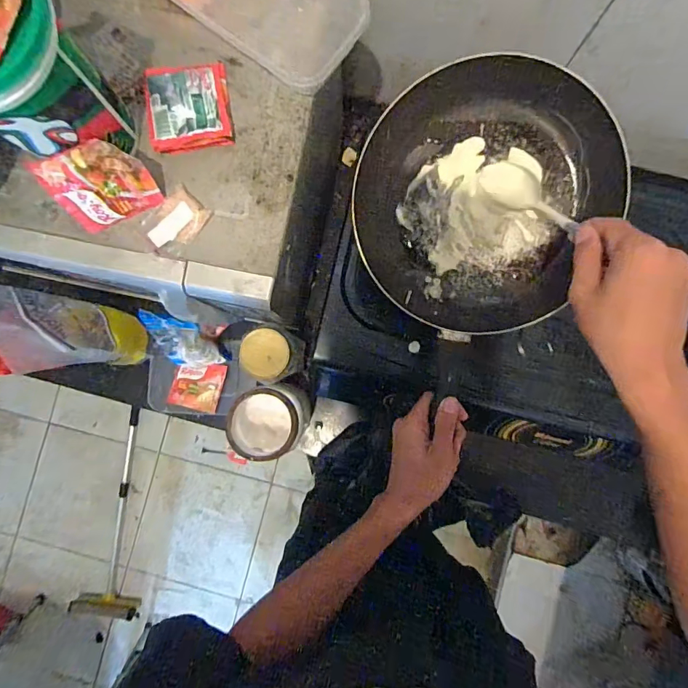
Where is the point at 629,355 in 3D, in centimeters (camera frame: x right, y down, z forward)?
(20.7, 0.8, 31.9)

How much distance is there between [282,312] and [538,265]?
1.029ft

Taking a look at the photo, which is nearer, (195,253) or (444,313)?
(195,253)

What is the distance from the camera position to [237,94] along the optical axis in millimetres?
436

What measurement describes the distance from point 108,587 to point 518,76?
69.66 inches

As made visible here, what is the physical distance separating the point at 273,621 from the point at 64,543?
1419 millimetres

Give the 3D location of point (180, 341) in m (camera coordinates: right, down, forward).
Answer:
(-0.236, -0.004, 0.632)

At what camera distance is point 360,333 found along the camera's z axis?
0.599 metres

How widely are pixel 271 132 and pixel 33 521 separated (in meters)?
1.670

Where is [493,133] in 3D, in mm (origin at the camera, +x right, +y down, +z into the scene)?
(150, -211, 440)

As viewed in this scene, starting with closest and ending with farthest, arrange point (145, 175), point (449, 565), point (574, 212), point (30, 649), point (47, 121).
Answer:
1. point (47, 121)
2. point (145, 175)
3. point (574, 212)
4. point (449, 565)
5. point (30, 649)

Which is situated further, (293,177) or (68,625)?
(68,625)

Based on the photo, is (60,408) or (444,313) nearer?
(444,313)

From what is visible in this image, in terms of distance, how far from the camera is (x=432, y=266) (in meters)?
0.477

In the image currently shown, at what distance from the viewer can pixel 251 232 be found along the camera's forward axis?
0.432 meters

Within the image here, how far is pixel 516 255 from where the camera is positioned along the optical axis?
18.36 inches

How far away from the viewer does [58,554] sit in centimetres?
149.4

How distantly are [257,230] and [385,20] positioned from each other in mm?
313

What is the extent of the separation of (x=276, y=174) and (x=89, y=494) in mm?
1499

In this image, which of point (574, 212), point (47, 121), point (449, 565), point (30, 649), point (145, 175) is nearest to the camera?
point (47, 121)

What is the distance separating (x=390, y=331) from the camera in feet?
1.932

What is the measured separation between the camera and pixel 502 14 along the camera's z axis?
495 mm

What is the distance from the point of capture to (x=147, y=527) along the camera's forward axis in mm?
1493
